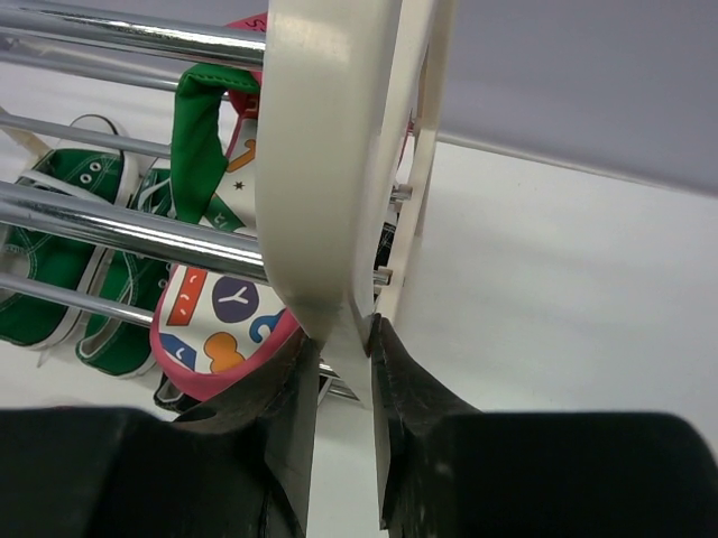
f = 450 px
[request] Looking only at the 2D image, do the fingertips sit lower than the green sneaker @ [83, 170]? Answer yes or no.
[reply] Yes.
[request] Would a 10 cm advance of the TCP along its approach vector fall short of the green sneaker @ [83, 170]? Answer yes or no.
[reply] yes
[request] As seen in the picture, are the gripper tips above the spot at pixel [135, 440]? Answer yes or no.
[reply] Yes.
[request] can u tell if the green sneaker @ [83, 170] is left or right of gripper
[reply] Looks like left.
